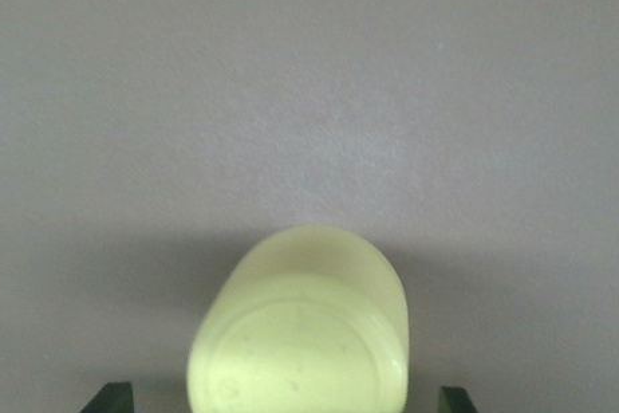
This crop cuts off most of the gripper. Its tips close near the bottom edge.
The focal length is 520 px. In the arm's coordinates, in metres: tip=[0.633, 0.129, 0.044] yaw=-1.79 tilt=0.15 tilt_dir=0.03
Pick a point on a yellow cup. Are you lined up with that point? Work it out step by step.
Yellow cup: at (299, 362)
Going straight down, the gripper lands at: (290, 400)
Gap right in the image ≈ 0.005 m
Gap up in the image ≈ 0.022 m
Image right, in the arm's axes = (cos(yaw), sin(yaw)) = (cos(-1.79), sin(-1.79)) = (-0.217, -0.976)
Image up, in the arm's axes = (-sin(yaw), cos(yaw)) = (0.976, -0.217)
Move = gap right · image right + gap up · image up = 0.005 · (-0.217, -0.976) + 0.022 · (0.976, -0.217) = (0.020, -0.010) m
Goal = tip + move = (0.633, 0.129) + (0.020, -0.010) = (0.653, 0.119) m
Length of the move = √(0.020² + (-0.010)²) = 0.022 m
Lined up (within 0.02 m)? 0.022 ≥ 0.02, so no
